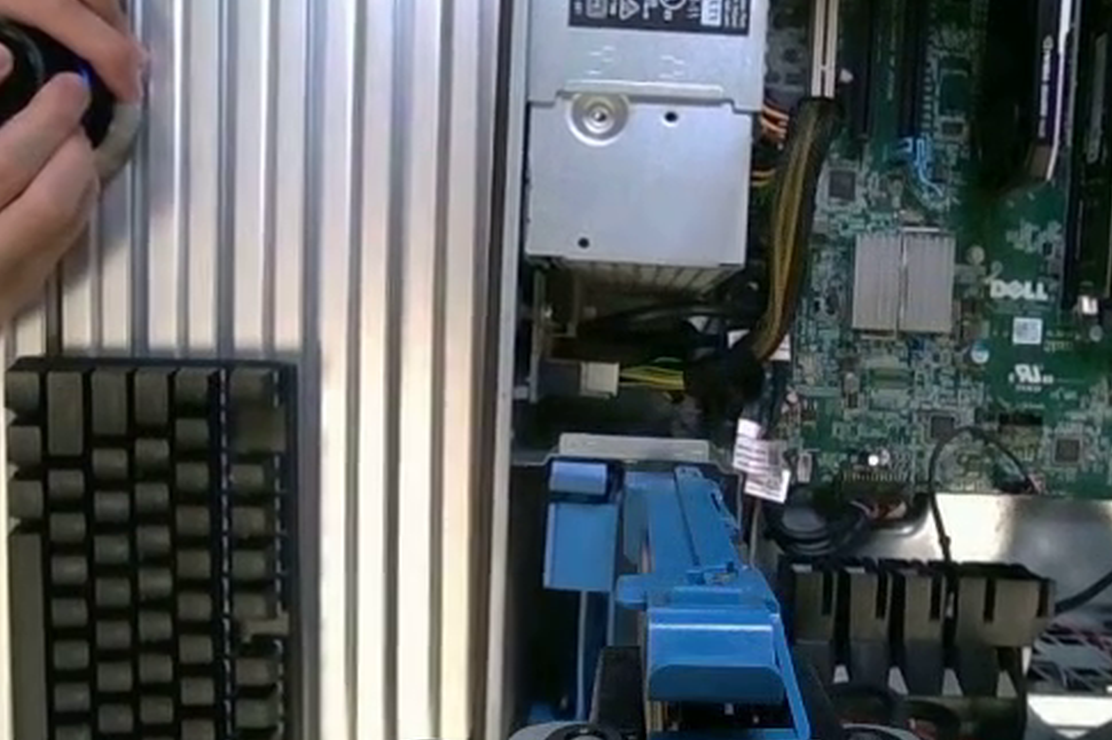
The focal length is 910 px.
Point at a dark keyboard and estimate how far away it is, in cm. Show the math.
Pixel: (157, 468)
Edge pixels: (13, 648), (293, 644)
Size in pixels = √((293 − 13)² + (648 − 644)²) = 280 px
Real size ≈ 12.2 cm
Depth = focal length × real size / size in pixels = 910 × 12.2 / 280 = 39.6 cm
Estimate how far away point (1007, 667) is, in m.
0.339
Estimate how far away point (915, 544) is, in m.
0.425
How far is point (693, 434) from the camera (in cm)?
35.2
